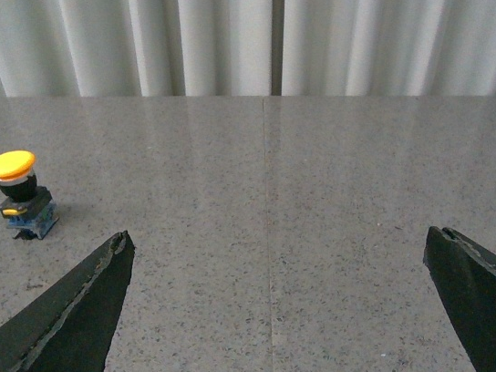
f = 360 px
**Question:** Forward distance along the approach axis, fingertips to the yellow cap at pixel (8, 166) in inches? Don't use digits.
**Answer:** seven inches

**Question:** Operator question: is the yellow cap at pixel (8, 166) to the gripper's left in this view? (yes/no)
**Answer:** yes

